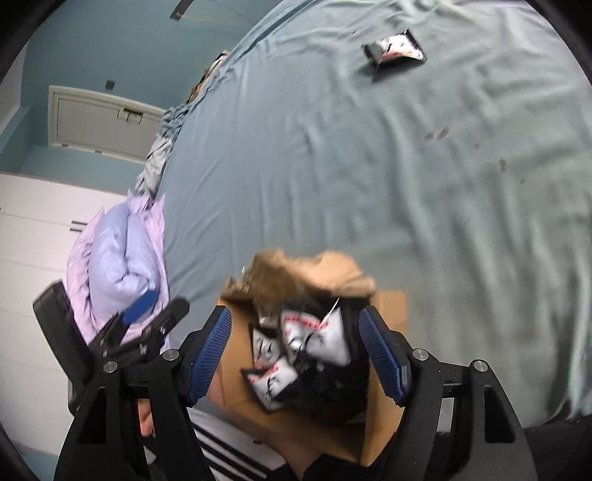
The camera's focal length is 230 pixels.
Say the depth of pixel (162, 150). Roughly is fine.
37 inches
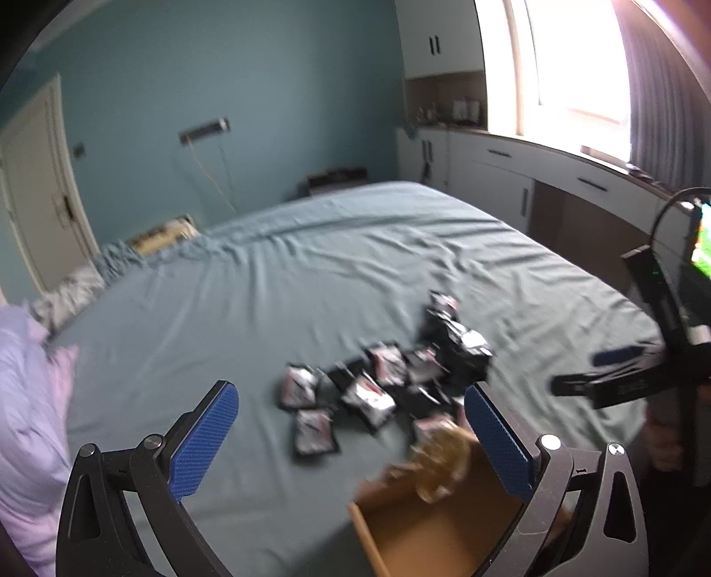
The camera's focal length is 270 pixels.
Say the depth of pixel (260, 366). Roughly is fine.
16 inches
